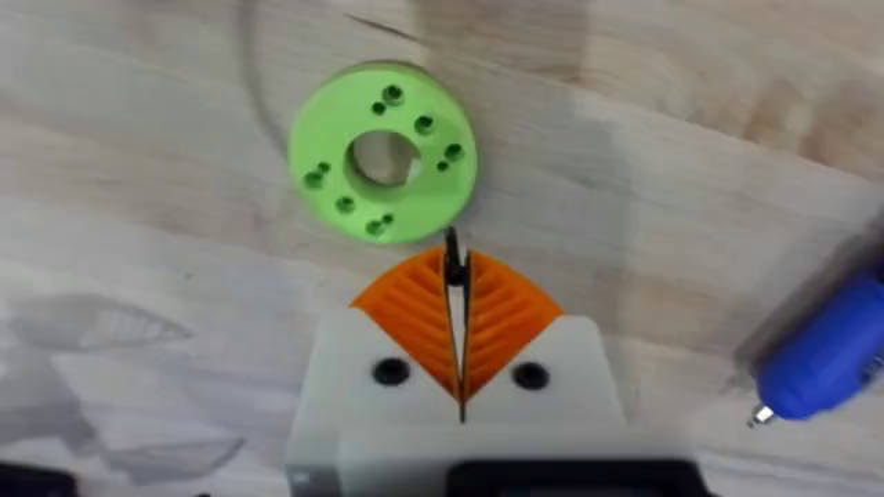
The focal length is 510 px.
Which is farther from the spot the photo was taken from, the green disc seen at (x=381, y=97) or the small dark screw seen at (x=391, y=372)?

green disc

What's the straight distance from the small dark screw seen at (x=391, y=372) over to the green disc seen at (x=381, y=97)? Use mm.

128

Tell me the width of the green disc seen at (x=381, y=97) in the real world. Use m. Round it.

0.09

